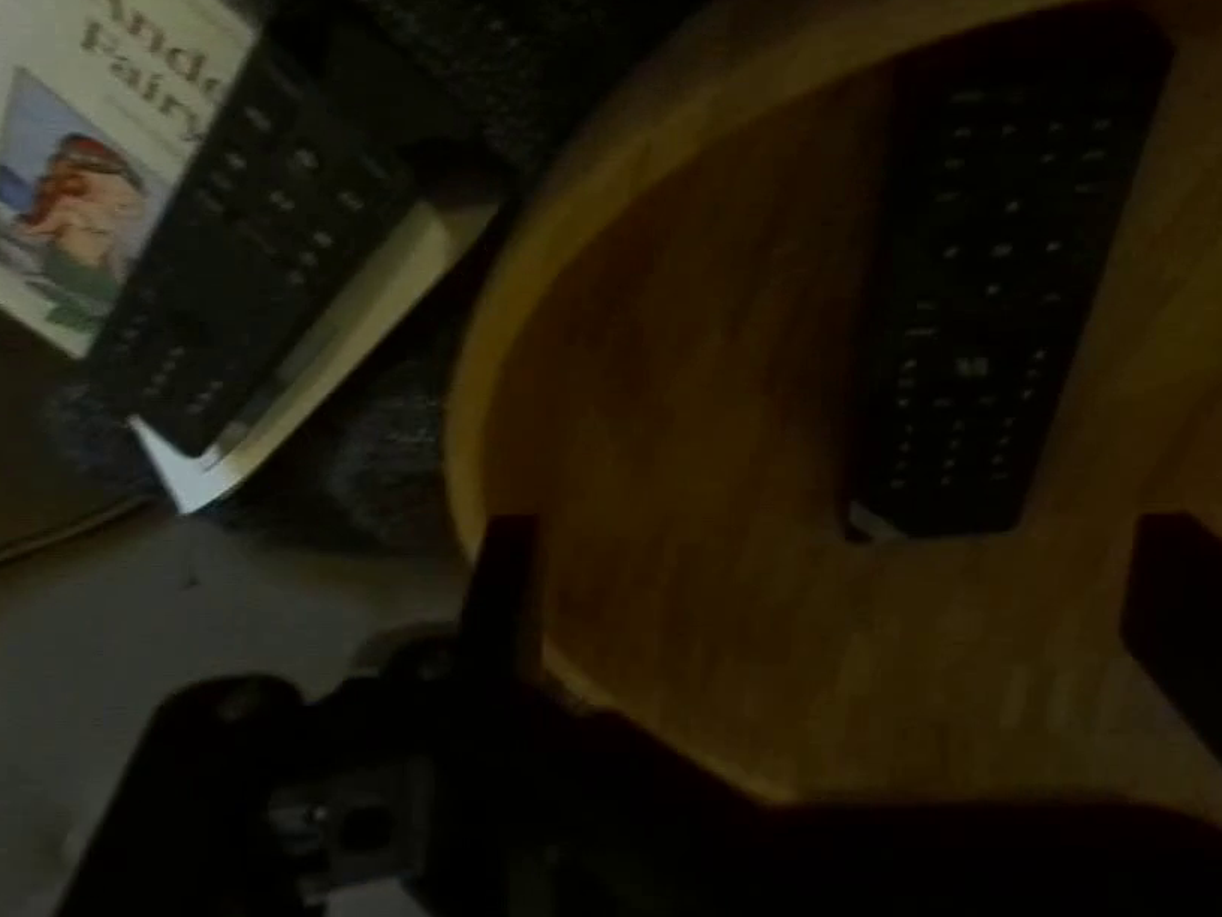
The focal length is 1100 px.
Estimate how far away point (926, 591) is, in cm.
33.2
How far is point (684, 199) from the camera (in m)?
0.248
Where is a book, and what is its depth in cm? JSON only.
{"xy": [66, 187], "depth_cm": 30.0}
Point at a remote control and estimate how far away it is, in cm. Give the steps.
Pixel: (996, 271)
Endpoints: (876, 244), (1093, 299)
Size in pixels = sqrt((1093 - 876)^2 + (299 - 244)^2) = 224 px
True size: about 5.4 cm
Depth = focal length * true size / size in pixels = 1100 * 5.4 / 224 = 26.5 cm
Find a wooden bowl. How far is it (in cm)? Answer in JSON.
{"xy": [690, 465], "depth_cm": 31.0}
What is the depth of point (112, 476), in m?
0.417
